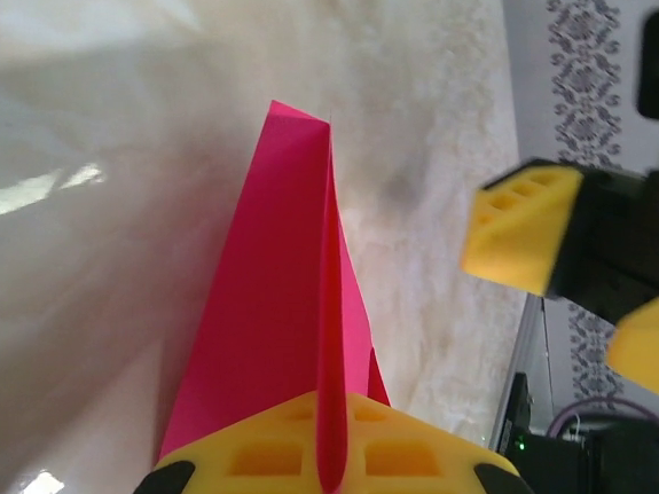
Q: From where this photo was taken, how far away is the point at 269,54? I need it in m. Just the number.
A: 0.15
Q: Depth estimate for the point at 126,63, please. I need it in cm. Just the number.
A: 10
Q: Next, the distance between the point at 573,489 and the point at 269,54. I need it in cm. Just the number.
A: 41
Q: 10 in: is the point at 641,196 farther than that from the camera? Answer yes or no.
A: No.
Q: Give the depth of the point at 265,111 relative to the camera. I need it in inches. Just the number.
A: 6
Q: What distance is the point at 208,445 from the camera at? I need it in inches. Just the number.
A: 3
